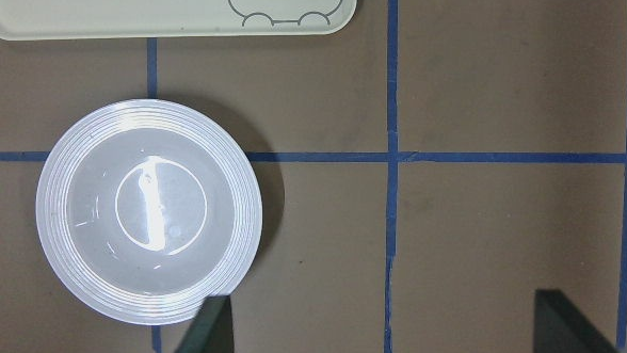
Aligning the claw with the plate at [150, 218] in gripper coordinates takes 210 millimetres to the left and 76 millimetres down.
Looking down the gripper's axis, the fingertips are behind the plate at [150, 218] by 341 millimetres.
